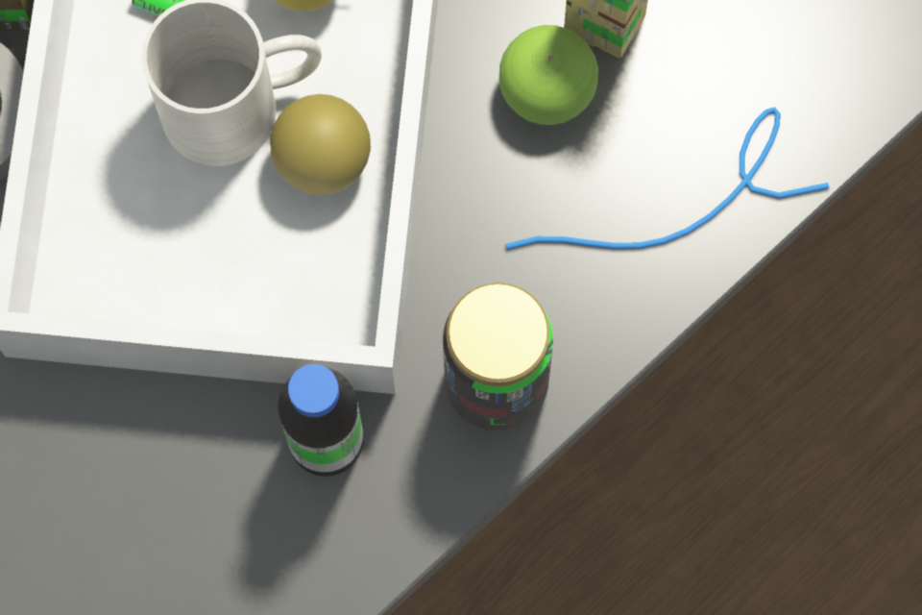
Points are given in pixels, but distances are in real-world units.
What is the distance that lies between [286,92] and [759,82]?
1.053ft

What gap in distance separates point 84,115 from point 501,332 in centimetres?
36.1

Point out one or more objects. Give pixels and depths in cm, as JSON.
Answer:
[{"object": "ball", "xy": [320, 144], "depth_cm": 178.9}]

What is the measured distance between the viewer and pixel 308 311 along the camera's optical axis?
1827mm

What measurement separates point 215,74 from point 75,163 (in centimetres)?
11.2

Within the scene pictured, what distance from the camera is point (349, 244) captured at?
1839 millimetres

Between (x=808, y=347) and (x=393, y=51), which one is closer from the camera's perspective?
(x=393, y=51)

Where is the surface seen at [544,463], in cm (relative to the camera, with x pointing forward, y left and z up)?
(180.4, -5.4, -10.2)

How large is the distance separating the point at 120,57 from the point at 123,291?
166 millimetres

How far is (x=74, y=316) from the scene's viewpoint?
182.7 centimetres

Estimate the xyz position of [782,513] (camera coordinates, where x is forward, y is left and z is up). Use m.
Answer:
(2.711, -0.316, -0.203)

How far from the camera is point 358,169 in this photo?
181.0cm

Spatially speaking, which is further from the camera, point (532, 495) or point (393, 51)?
point (532, 495)

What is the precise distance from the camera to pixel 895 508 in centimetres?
271.2

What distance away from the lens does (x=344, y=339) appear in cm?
182.2

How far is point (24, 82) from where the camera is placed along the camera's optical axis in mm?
1794

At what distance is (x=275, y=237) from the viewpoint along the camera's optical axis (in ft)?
6.039
